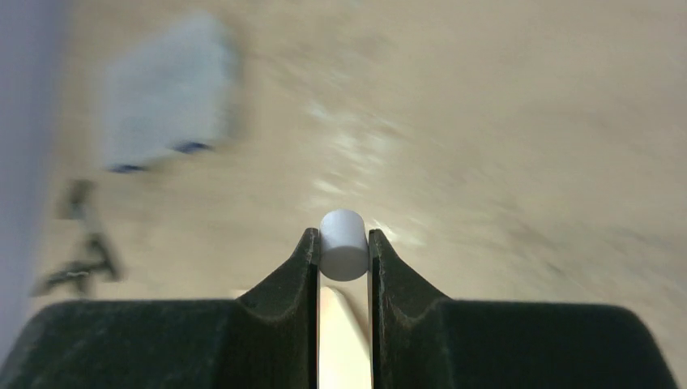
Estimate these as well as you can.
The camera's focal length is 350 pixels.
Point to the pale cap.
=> x=343, y=243
